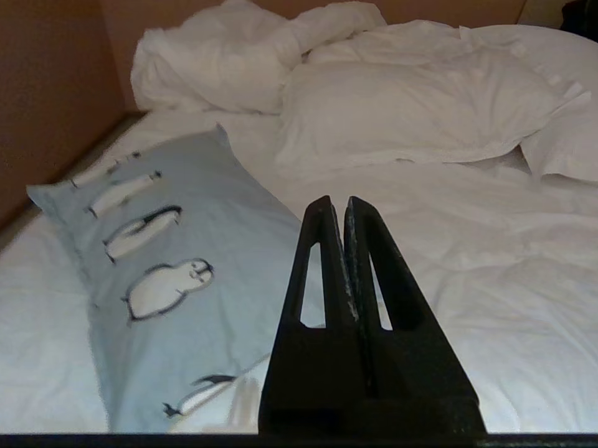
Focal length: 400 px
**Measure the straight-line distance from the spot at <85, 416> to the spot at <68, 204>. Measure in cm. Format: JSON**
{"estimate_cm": 34.5}

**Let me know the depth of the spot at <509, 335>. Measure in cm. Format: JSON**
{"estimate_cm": 58.0}

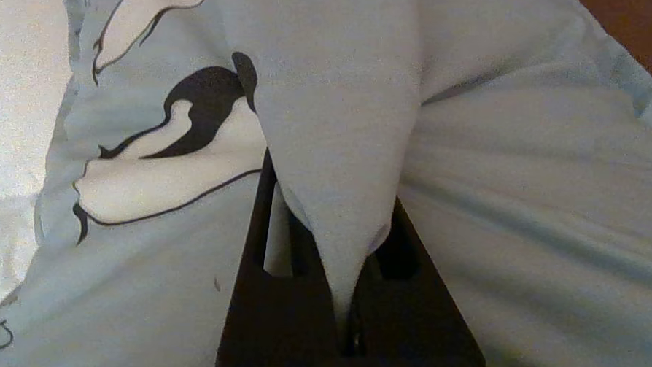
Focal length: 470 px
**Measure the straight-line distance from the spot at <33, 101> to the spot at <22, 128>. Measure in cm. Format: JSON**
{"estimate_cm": 4.0}

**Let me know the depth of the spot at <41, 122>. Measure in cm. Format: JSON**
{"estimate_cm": 61.3}

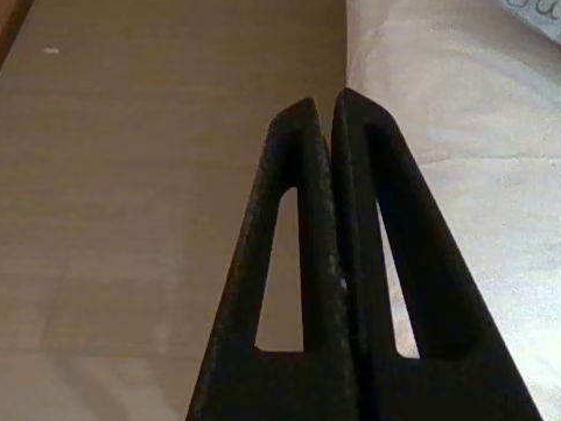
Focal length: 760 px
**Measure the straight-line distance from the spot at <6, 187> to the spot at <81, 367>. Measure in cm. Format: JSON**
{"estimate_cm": 41.2}

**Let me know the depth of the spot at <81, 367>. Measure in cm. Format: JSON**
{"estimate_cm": 114.0}

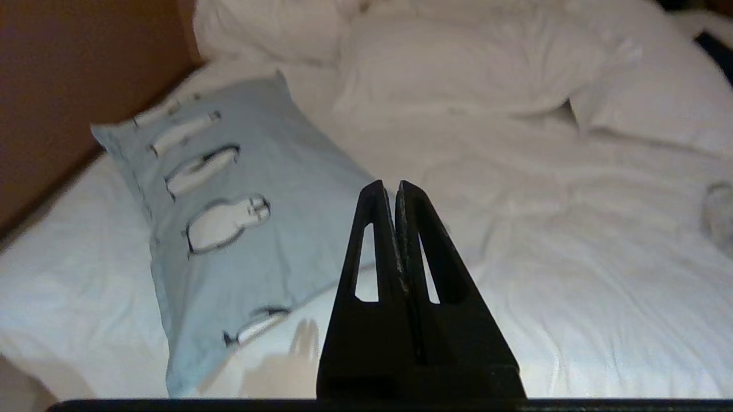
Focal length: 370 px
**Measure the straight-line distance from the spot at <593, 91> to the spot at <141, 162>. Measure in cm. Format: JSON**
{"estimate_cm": 101.2}

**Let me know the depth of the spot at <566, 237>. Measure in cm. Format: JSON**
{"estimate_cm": 64.4}

